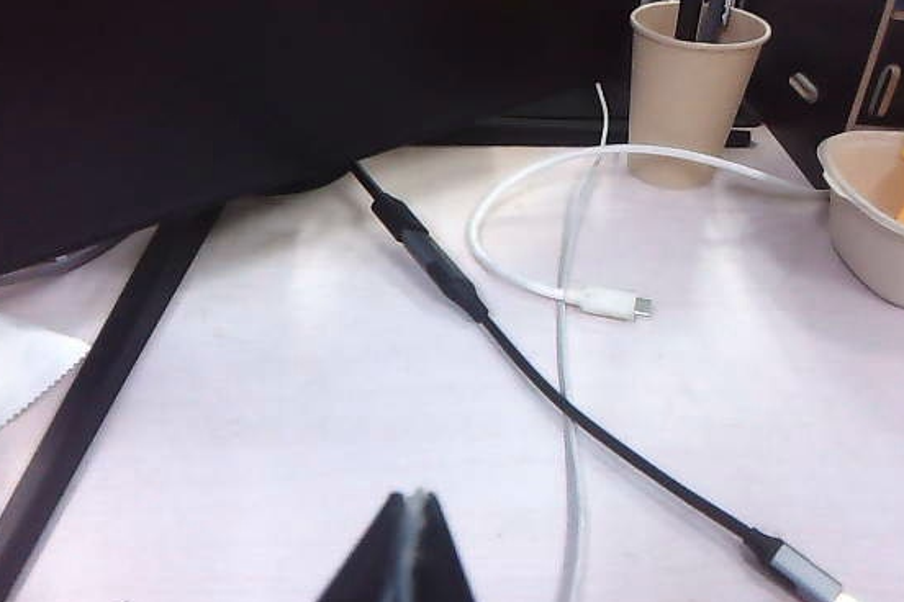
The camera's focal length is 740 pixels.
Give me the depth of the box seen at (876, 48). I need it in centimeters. Looks like 39.2 centimetres.
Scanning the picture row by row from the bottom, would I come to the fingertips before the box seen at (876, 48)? Yes.
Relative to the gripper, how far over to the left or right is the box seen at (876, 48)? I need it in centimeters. That's 21.0 centimetres right.
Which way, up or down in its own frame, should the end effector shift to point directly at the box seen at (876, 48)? It's down.
